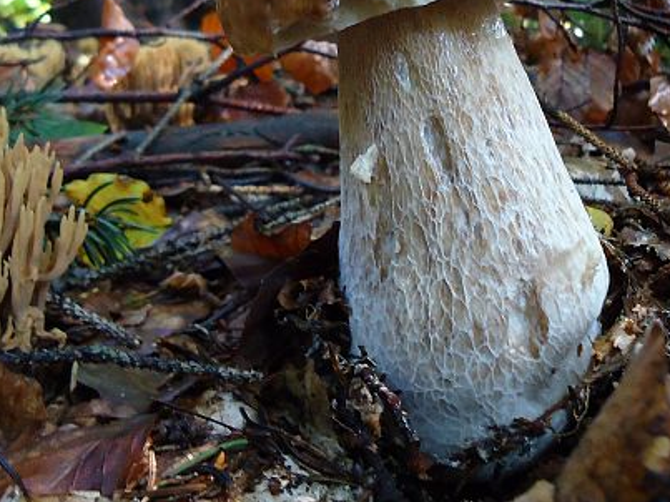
(1) Give me a length estimate for the mushroom stem. (Unit: cm) Roughly is fine.
Solution: Around 11 centimeters, longest side.
(2) What's the z-distance of the mushroom near x=436, y=108 from the camera, in cm? Roughly is fine.
Solution: Estimated at 23 centimeters.
(3) Am I right that the mushroom stem is wider than 10 centimeters? Answer yes or no.
Solution: no
